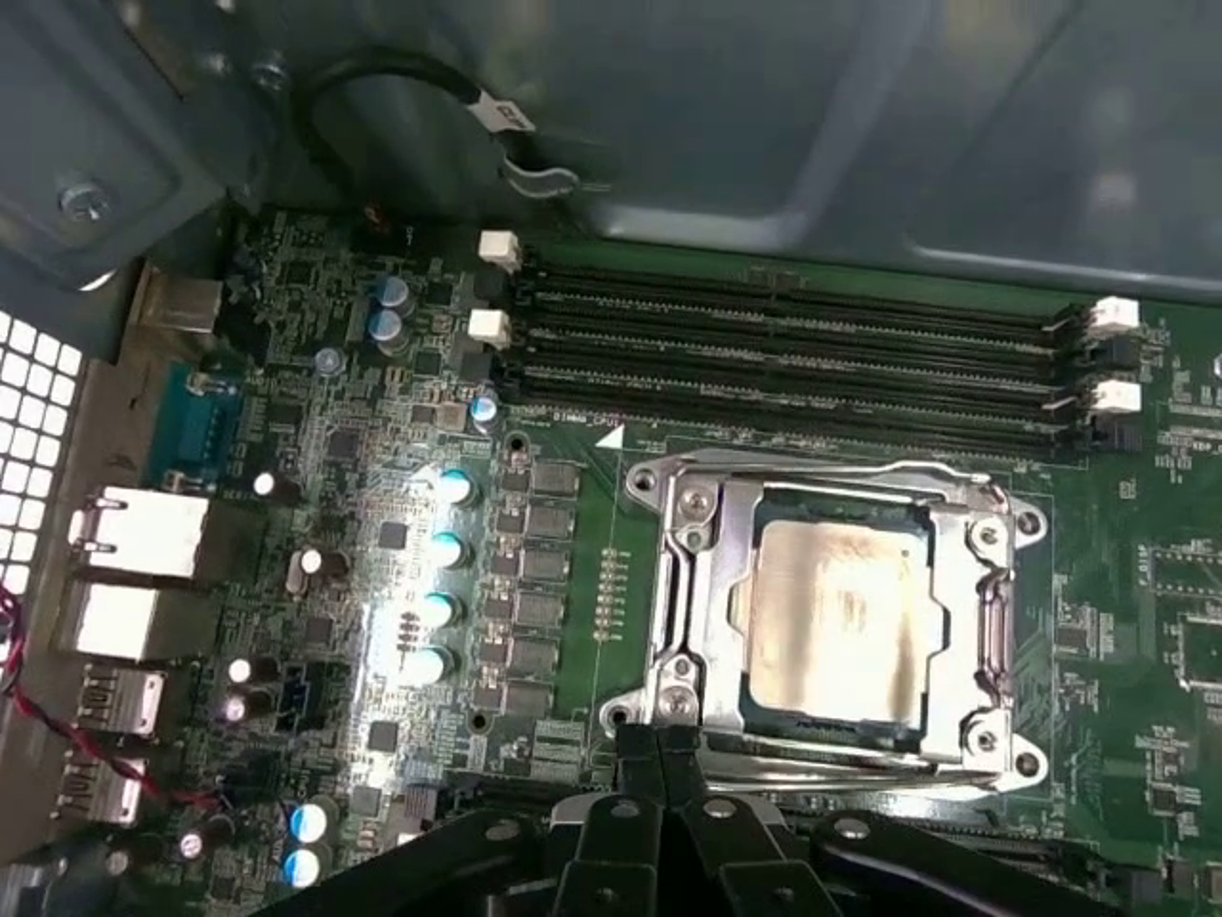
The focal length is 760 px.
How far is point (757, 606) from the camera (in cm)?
17.2
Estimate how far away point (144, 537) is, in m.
0.153
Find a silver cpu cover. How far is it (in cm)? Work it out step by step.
Pixel: (833, 600)
Edge pixels: (654, 616), (1010, 630)
Size in pixels = sqrt((1010 - 654)^2 + (630 - 616)^2) = 356 px
Actual size ≈ 8.2 cm
Depth = focal length * actual size / size in pixels = 760 * 8.2 / 356 = 17.5 cm
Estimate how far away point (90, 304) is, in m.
0.152
